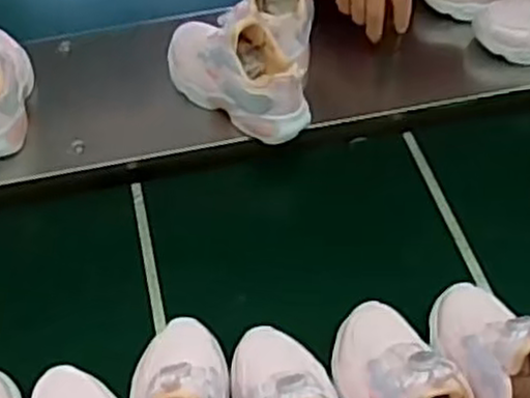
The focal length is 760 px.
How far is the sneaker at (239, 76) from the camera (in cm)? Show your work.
Edge pixels: (188, 21), (294, 138)
True size across the line of sight ≈ 17.1 cm
Size in the image = √((294 − 188)² + (138 − 21)²) = 158 px
Distance = focal length × true size / size in the image = 760 × 17.1 / 158 = 82.3 cm
